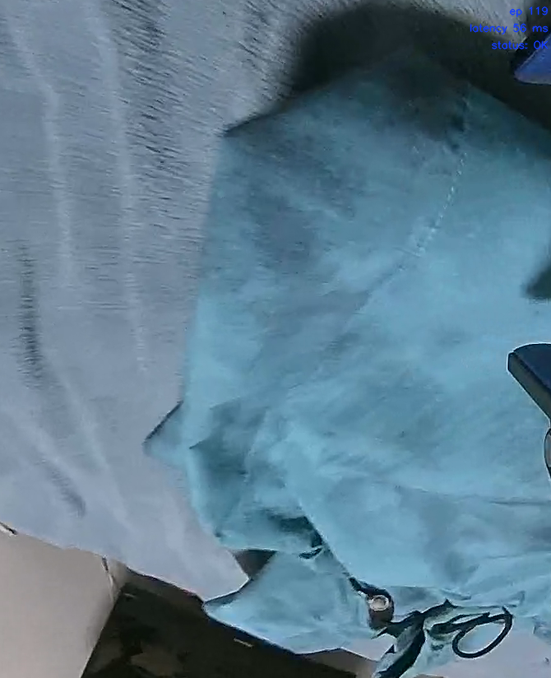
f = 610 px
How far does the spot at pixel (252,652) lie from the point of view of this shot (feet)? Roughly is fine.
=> 6
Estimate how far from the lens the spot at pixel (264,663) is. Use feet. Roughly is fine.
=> 6
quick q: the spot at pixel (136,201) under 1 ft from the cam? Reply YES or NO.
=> YES
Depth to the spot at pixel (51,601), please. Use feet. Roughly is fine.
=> 6
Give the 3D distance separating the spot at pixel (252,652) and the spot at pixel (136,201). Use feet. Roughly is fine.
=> 6
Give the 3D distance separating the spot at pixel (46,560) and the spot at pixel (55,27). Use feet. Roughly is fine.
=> 7
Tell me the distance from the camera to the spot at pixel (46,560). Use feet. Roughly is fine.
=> 6
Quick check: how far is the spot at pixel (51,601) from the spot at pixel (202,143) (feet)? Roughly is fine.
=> 7
